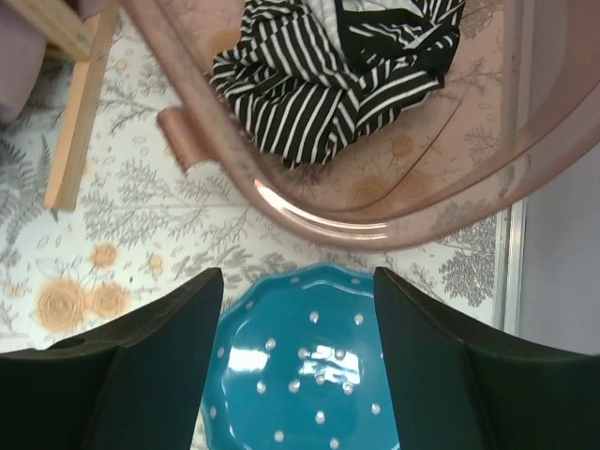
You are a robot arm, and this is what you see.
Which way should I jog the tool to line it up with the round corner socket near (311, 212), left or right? I can't find the round corner socket in this picture.
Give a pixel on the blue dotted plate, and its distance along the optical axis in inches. (314, 374), 12 inches
